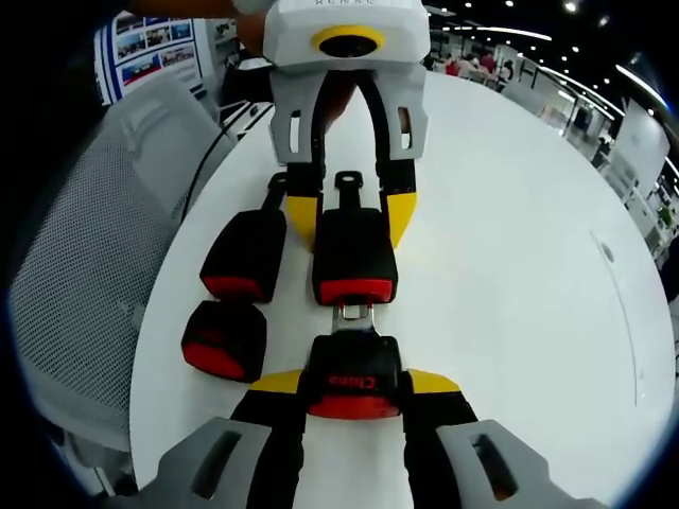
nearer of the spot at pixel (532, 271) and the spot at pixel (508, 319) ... the spot at pixel (508, 319)
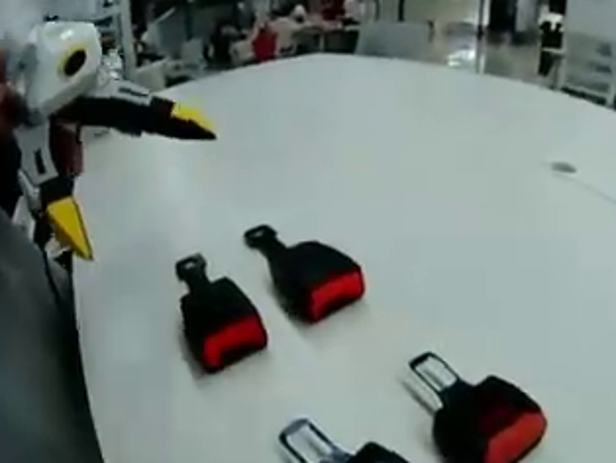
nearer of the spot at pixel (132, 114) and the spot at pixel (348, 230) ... the spot at pixel (132, 114)
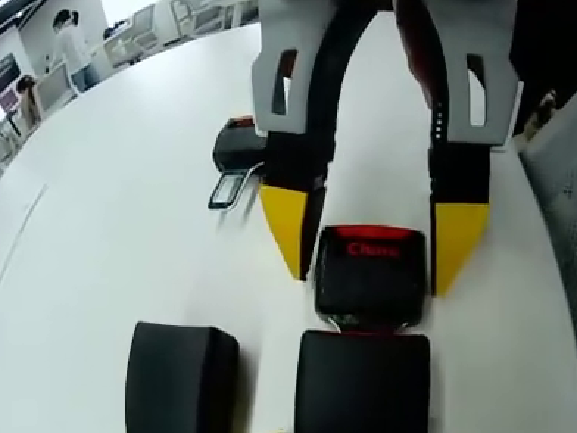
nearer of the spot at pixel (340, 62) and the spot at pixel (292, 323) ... the spot at pixel (340, 62)
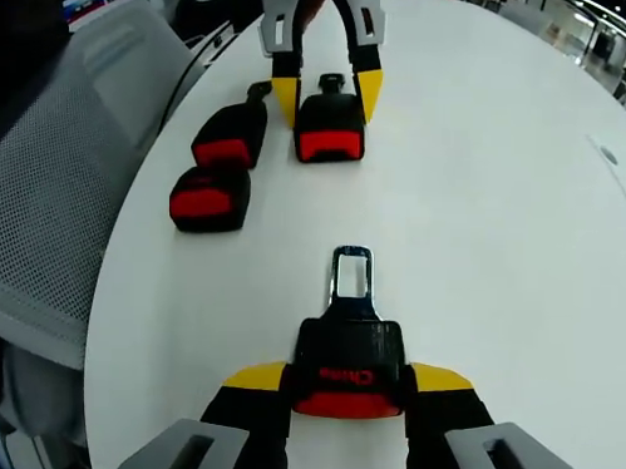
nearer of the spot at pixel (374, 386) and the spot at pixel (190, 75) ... the spot at pixel (374, 386)
